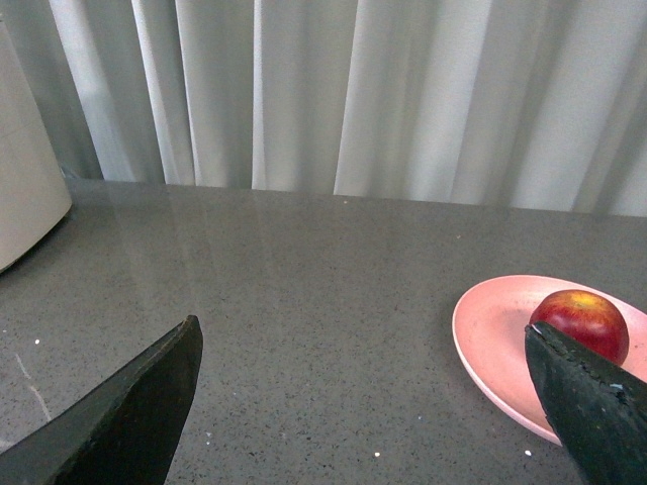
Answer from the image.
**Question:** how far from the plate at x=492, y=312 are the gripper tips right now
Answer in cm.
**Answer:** approximately 41.4 centimeters

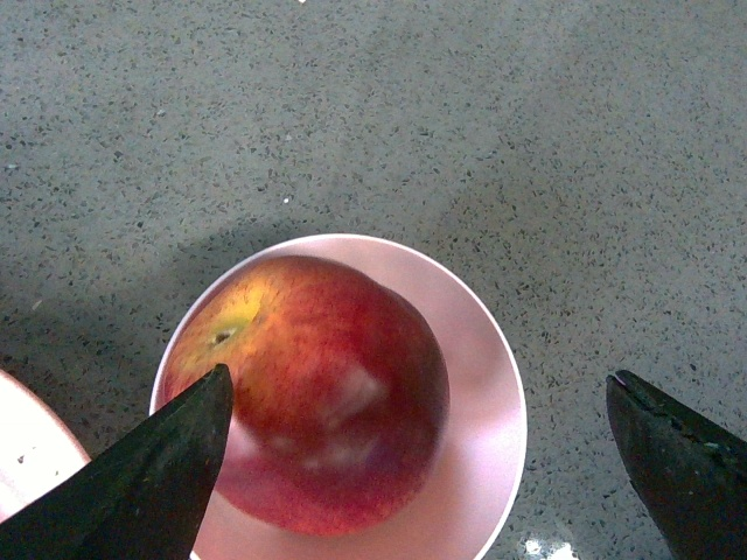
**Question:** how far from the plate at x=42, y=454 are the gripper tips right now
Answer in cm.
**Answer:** approximately 13.1 centimeters

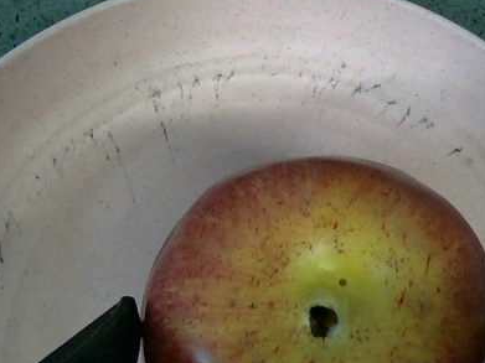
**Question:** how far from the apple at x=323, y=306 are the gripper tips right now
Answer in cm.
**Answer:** approximately 1.7 centimeters

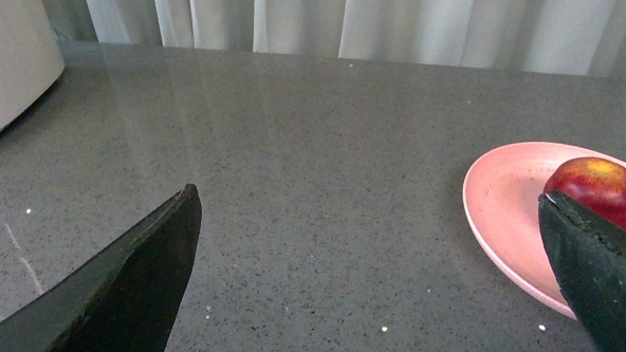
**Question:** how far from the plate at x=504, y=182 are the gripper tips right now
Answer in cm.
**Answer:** approximately 41.2 centimeters

